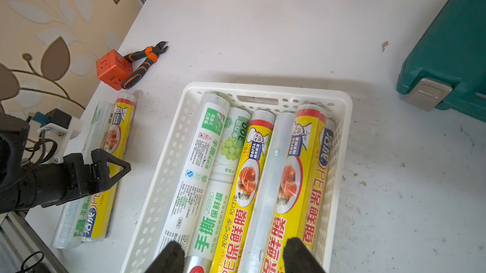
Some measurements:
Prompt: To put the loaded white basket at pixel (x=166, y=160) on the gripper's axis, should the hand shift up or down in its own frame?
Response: Down.

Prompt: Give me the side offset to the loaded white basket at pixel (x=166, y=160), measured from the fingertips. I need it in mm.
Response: Left: 105 mm.

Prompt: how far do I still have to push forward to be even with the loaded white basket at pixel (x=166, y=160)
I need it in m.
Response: 0.20 m.

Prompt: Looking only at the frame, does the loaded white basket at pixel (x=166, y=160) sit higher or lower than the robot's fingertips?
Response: Higher.

